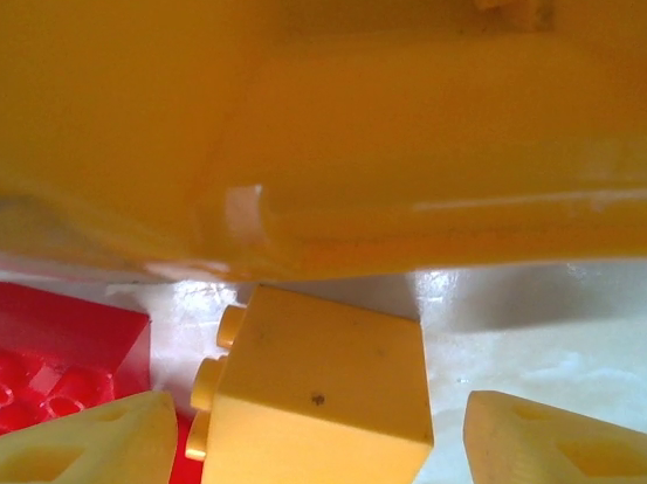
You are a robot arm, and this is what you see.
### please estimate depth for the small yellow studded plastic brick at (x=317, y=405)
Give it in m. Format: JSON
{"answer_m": 0.079}

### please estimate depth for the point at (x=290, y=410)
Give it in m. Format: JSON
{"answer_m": 0.077}

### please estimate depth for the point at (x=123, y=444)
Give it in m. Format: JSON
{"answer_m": 0.070}

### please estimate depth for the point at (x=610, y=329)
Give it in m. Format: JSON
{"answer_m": 0.100}

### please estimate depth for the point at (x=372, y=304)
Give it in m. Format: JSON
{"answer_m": 0.103}

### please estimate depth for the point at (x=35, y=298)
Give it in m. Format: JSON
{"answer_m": 0.108}

